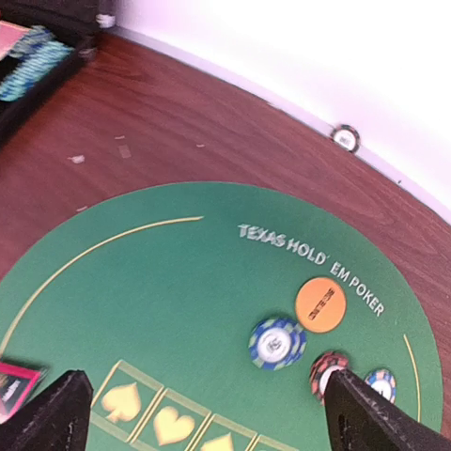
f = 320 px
Quick one: depth of the orange BIG BLIND disc at column 320, row 298 (inches)? No need to be exact. Leave out the unit.

11

Would the gripper still be short of the chip at column 381, row 380 after advancing 2.2 in in the direction it points?

yes

I need to point straight at the chip at column 381, row 380. How much left/right, how much up/down (inches)? No need to be exact.

6 right and 6 down

What is the lateral distance, with direction, from the gripper tips to the orange BIG BLIND disc at column 320, row 298 (inches)? No need to be exact.

4 right

